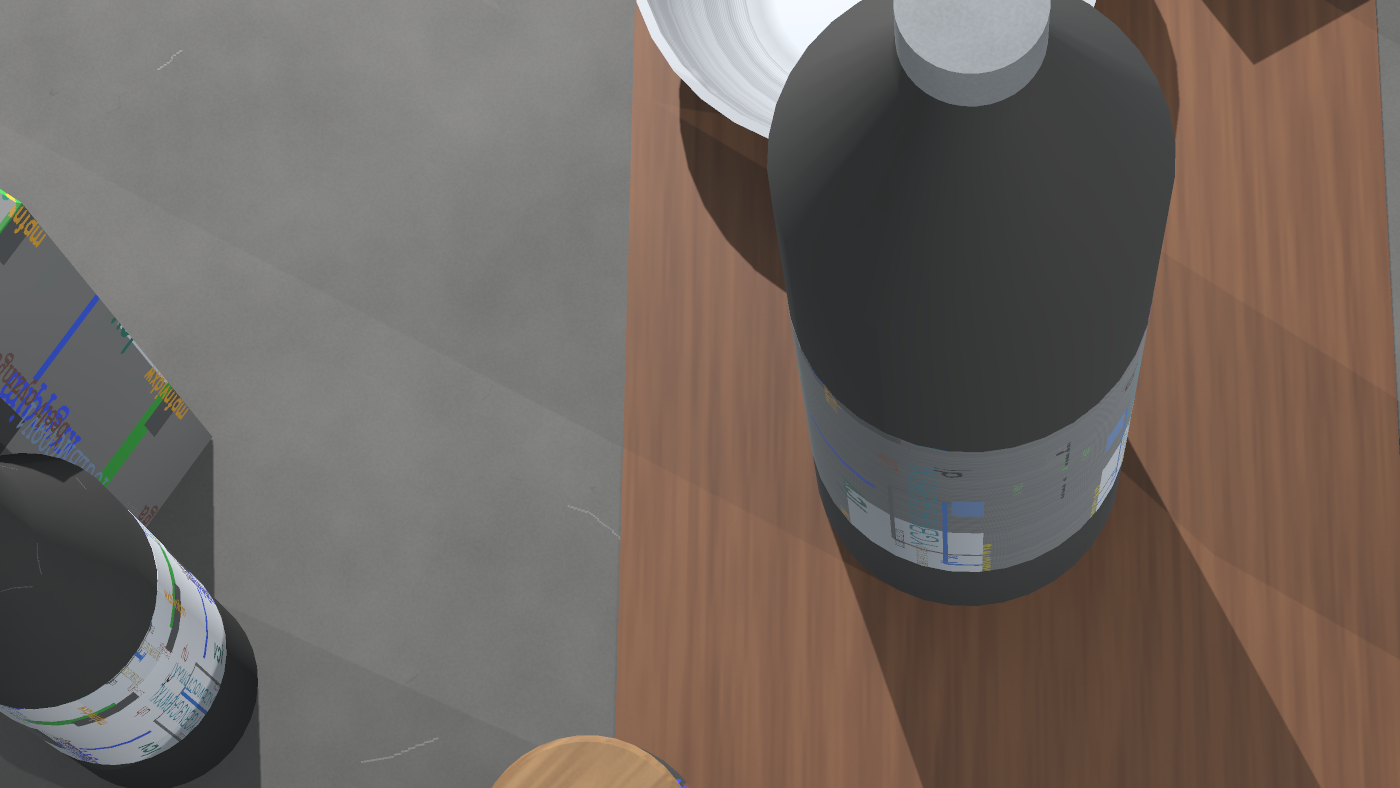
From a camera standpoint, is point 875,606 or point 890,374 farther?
point 875,606

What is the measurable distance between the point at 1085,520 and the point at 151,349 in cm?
28.6

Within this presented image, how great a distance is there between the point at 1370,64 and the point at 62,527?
1.368 feet

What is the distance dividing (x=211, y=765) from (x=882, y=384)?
27.8 cm

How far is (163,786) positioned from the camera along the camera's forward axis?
86.1 cm

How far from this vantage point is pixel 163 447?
2.842 feet

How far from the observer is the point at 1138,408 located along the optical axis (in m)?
0.874

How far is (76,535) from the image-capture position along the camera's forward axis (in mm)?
720

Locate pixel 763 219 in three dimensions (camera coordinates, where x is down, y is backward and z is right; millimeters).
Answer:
(-52, -901, 19)

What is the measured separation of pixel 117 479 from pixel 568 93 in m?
0.183

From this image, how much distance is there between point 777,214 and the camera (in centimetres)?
65.2

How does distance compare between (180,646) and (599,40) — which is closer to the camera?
(180,646)

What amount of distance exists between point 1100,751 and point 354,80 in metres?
0.304

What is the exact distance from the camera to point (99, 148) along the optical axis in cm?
92.6

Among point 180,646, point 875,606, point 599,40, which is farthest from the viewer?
point 599,40

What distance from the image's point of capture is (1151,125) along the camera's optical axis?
64.0 centimetres

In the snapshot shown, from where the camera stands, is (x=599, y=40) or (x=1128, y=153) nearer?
(x=1128, y=153)

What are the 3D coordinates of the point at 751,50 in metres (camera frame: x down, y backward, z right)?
(-0.103, -0.910, 0.015)

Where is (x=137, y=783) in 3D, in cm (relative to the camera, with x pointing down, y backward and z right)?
(11.0, -85.4, -15.9)

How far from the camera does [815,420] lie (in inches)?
30.42

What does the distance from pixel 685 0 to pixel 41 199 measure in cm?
20.6

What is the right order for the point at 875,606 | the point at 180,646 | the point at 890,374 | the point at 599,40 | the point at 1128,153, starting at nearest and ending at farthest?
the point at 1128,153, the point at 890,374, the point at 180,646, the point at 875,606, the point at 599,40

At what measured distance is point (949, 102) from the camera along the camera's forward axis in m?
0.589
